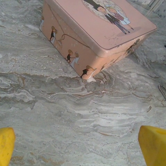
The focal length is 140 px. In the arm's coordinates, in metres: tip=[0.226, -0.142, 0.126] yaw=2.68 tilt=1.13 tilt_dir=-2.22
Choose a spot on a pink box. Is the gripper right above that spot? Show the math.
Pink box: pixel (100, 31)
Going straight down, the gripper lands at: (41, 156)
Gap right in the image ≈ 0.054 m
Gap up in the image ≈ 0.178 m
Image right, in the arm's axes = (cos(yaw), sin(yaw)) = (cos(2.68), sin(2.68)) = (-0.895, 0.445)
Image up, in the arm's axes = (-sin(yaw), cos(yaw)) = (-0.445, -0.895)
Move = gap right × image right + gap up × image up = 0.054 × (-0.895, 0.445) + 0.178 × (-0.445, -0.895) = (-0.128, -0.135) m
Target = tip + move = (0.226, -0.142) + (-0.128, -0.135) = (0.098, -0.277) m
Length of the move = √((-0.128)² + (-0.135)²) = 0.186 m
Lined up (within 0.02 m)? 0.186 ≥ 0.02, so no
